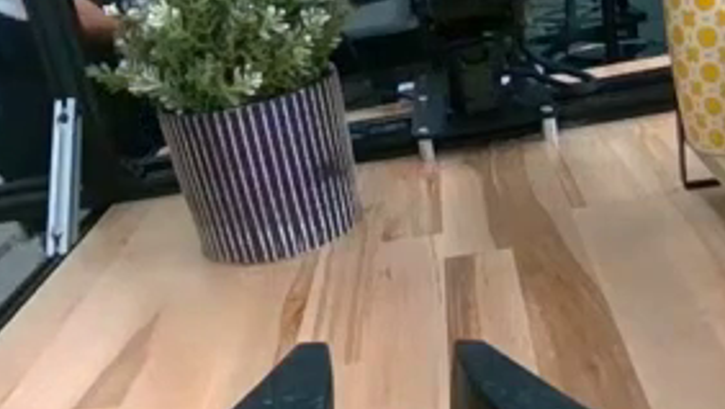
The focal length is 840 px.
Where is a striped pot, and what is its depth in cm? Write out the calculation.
Location: (260, 153)
Opposite edges: (186, 195), (351, 155)
Apparent span = sqrt((351 - 186)^2 + (195 - 155)^2) = 170 px
Physical span: about 12.3 cm
Distance from the camera = focal length * physical span / apparent span = 840 * 12.3 / 170 = 60.8 cm
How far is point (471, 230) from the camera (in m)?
0.578
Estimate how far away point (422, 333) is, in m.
0.466
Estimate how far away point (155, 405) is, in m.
0.458
